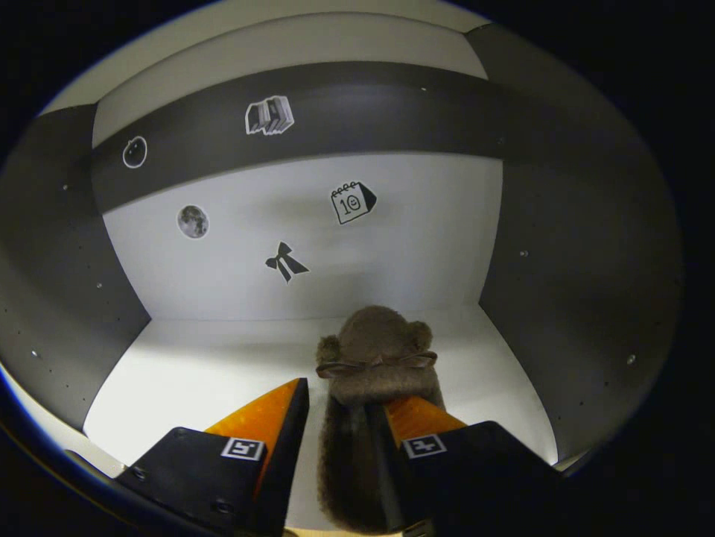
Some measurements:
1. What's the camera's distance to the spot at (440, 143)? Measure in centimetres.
about 20.0 cm
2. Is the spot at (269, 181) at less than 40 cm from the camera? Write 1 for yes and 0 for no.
1
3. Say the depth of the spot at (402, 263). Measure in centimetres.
about 26.3 cm
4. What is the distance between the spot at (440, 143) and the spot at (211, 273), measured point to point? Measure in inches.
about 11.9 in
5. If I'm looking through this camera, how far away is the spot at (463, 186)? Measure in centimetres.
about 22.3 cm
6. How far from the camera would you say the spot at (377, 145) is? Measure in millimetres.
about 199 mm
